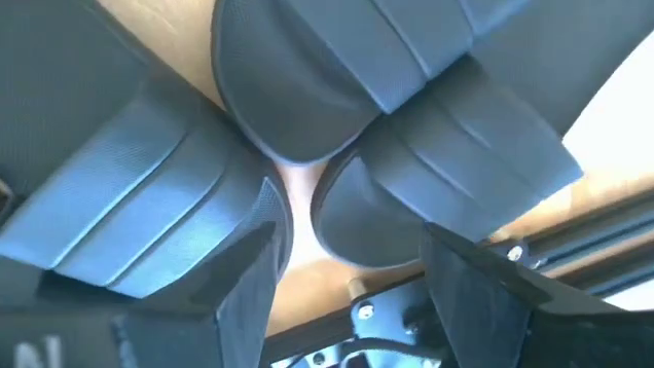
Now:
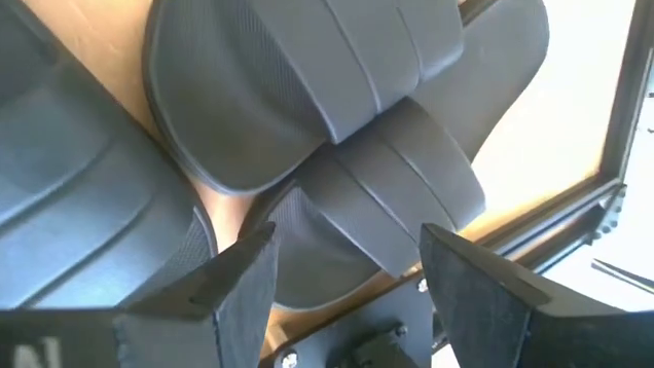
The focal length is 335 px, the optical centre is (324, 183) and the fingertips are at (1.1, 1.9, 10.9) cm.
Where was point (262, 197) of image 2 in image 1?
[330, 166]
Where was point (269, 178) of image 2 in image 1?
[330, 148]
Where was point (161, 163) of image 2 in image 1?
[232, 144]
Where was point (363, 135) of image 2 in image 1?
[418, 101]
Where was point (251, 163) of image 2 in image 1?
[312, 137]
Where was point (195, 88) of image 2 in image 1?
[260, 79]
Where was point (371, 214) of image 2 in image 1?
[429, 184]
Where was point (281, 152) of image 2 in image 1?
[338, 126]
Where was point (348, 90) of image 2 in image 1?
[387, 65]
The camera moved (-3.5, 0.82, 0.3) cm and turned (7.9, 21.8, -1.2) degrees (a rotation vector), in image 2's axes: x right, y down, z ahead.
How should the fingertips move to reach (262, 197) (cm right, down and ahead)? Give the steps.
Match in image 1: (330, 166)
Lens distortion: small
Without the rotation = (330, 166) rotated by (-7.9, -21.8, 1.2) degrees = (196, 212)
Parallax in x = 196 - 262 = -66 px
Pixels from centre = 196 - 324 = -128 px
Depth = (focal length × move right - pixels from centre × move ahead) / parallax = (335 × (-3.5) - (-128) × 0.3) / (-66) = (-1172.5 - (-38.4)) / (-66) = -1134.1 / (-66) = 17.2 cm
Right of the camera = (x - centre x) × depth / focal length = (262 - 324) × 17.2 / 335 = -3.2 cm
Down from the camera = (y - centre y) × depth / focal length = (197 - 183) × 17.2 / 335 = 0.7 cm
Offset = (right, down, depth) - fingertips = (-3.2, 0.7, 17.2) - (1.1, 1.9, 10.9) = (-4.3, -1.2, 6.3) cm
Between the fingers? no
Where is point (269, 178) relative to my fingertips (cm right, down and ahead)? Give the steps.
Match in image 1: (330, 148)
Lens distortion: small
Without the rotation = (330, 148) rotated by (-7.9, -21.8, 1.2) degrees = (197, 193)
Parallax in x = 197 - 269 = -72 px
Pixels from centre = 197 - 324 = -127 px
Depth = (focal length × move right - pixels from centre × move ahead) / parallax = (335 × (-3.5) - (-127) × 0.3) / (-72) = (-1172.5 - (-38.1)) / (-72) = -1134.4 / (-72) = 15.8 cm
Right of the camera = (x - centre x) × depth / focal length = (269 - 324) × 15.8 / 335 = -2.6 cm
Down from the camera = (y - centre y) × depth / focal length = (178 - 183) × 15.8 / 335 = -0.2 cm
Offset = (right, down, depth) - fingertips = (-2.6, -0.2, 15.8) - (1.1, 1.9, 10.9) = (-3.7, -2.1, 4.9) cm
Between the fingers? no
